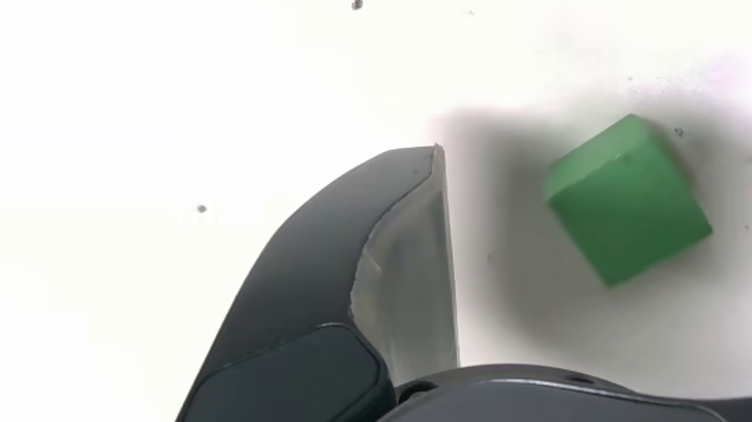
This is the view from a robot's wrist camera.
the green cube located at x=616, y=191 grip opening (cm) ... 4.0
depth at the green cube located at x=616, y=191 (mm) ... 179
